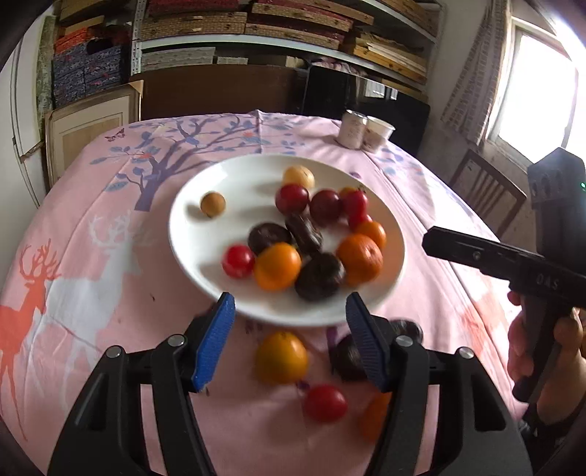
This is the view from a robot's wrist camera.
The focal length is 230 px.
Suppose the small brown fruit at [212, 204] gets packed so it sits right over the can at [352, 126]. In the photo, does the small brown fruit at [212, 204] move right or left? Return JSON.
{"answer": "right"}
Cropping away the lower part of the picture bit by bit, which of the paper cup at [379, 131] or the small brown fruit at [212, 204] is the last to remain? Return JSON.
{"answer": "the paper cup"}
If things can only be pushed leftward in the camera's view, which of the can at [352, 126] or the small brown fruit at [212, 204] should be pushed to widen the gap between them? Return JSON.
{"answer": "the small brown fruit"}
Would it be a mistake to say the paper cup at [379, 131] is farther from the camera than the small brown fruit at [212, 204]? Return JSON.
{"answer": "no"}
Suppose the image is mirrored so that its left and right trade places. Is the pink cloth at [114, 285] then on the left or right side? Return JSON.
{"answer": "right"}
